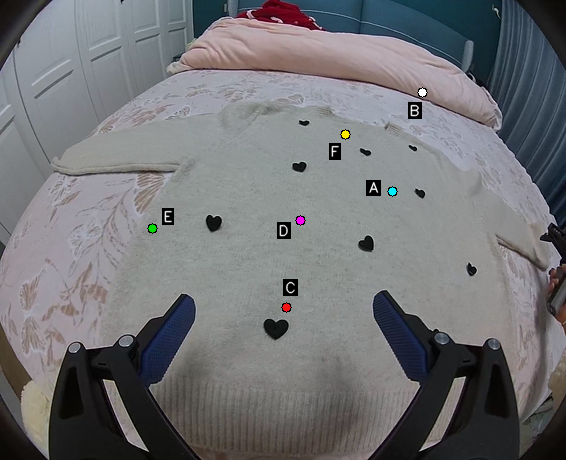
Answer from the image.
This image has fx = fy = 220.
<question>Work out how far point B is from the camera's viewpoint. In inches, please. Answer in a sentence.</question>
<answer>I'd say 27.3 in.</answer>
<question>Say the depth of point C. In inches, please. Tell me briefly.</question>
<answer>Maybe 7.1 in.</answer>
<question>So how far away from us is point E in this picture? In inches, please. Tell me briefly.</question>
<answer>8.6 in, roughly.</answer>
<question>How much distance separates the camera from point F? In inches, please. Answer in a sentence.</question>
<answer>Point F sits about 14.3 in away.</answer>
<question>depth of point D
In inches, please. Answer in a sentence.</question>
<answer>That's 9.3 in.</answer>
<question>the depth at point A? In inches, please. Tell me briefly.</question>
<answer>About 10.9 in.</answer>
